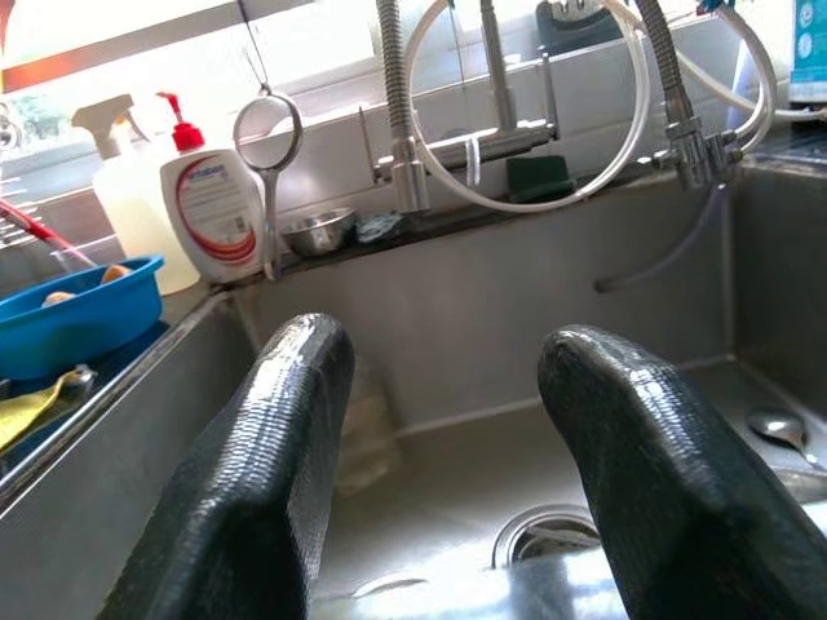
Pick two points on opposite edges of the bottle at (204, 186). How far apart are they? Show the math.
True span ≈ 9.0 cm
Opposite edges: (162, 192), (255, 179)
Apparent span = √((255 - 162)² + (192 - 179)²) = 94 px
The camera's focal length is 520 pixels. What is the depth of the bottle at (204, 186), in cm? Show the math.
Depth = focal length · true span / apparent span = 520 · 9.0 / 94 = 49.8 cm
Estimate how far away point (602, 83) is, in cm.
53.5
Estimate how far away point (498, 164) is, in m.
0.545
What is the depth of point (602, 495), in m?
0.080
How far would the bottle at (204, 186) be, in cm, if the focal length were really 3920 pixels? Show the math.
Depth = focal length · true span / apparent span = 3920 · 9.0 / 94 = 375.3 cm
